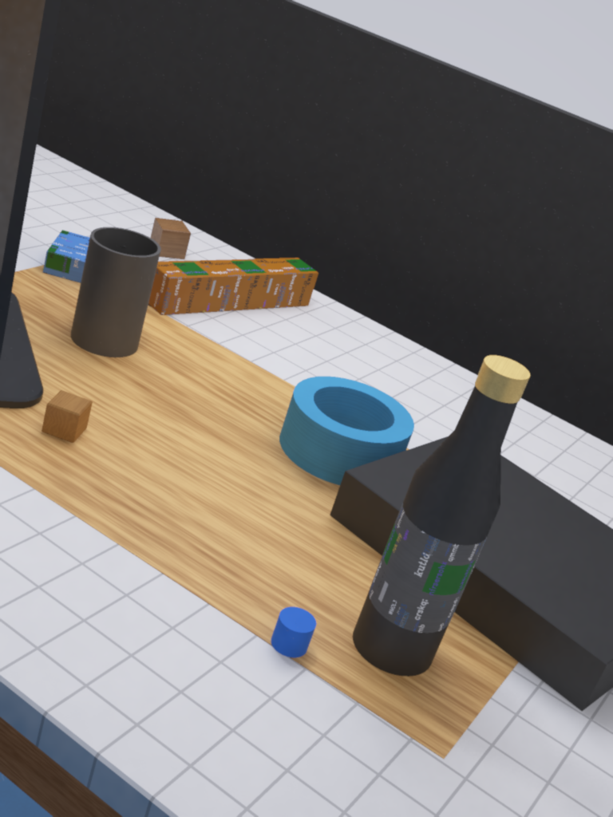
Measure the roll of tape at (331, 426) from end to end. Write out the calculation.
True span ≈ 10.8 cm
Opposite edges: (287, 412), (403, 451)
Span in pixels = sqrt((403 - 287)^2 + (451 - 412)^2) = 122 px
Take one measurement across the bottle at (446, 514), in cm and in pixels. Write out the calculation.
True span ≈ 5.8 cm
Opposite edges: (405, 498), (488, 531)
Span in pixels = sqrt((488 - 405)^2 + (531 - 498)^2) = 89 px
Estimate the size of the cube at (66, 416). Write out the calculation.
True span ≈ 3.7 cm
Opposite edges: (59, 437), (74, 395)
Span in pixels = sqrt((74 - 59)^2 + (437 - 395)^2) = 45 px
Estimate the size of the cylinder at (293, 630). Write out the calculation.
True span ≈ 3.3 cm
Opposite edges: (285, 655), (301, 609)
Span in pixels = sqrt((301 - 285)^2 + (655 - 609)^2) = 49 px
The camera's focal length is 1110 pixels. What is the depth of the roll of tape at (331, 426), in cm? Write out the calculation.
Depth = focal length * true span / span in pixels = 1110 * 10.8 / 122 = 98.3 cm
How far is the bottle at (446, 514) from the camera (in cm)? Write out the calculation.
Depth = focal length * true span / span in pixels = 1110 * 5.8 / 89 = 72.3 cm
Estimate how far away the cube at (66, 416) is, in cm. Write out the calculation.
Depth = focal length * true span / span in pixels = 1110 * 3.7 / 45 = 91.3 cm
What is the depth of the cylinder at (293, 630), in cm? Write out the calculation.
Depth = focal length * true span / span in pixels = 1110 * 3.3 / 49 = 74.8 cm
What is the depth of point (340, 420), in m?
1.044
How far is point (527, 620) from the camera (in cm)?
80.6
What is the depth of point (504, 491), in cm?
94.4
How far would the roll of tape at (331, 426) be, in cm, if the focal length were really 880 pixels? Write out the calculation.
Depth = focal length * true span / span in pixels = 880 * 10.8 / 122 = 77.9 cm
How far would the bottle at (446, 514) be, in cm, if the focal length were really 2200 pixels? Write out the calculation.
Depth = focal length * true span / span in pixels = 2200 * 5.8 / 89 = 143.4 cm
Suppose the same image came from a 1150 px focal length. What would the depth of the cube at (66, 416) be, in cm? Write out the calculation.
Depth = focal length * true span / span in pixels = 1150 * 3.7 / 45 = 94.6 cm
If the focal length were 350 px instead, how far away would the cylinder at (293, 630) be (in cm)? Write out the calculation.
Depth = focal length * true span / span in pixels = 350 * 3.3 / 49 = 23.6 cm
